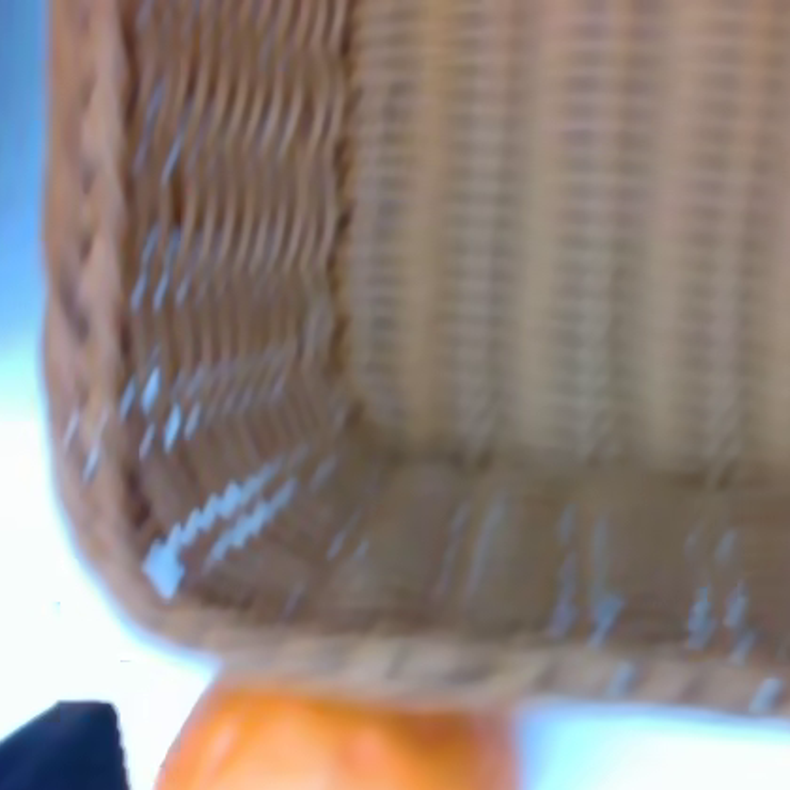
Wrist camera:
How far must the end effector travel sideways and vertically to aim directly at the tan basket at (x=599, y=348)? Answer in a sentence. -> The offset is 0.3 in right and 0.2 in up.
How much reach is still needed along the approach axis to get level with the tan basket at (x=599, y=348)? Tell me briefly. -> Close to 5.0 in.
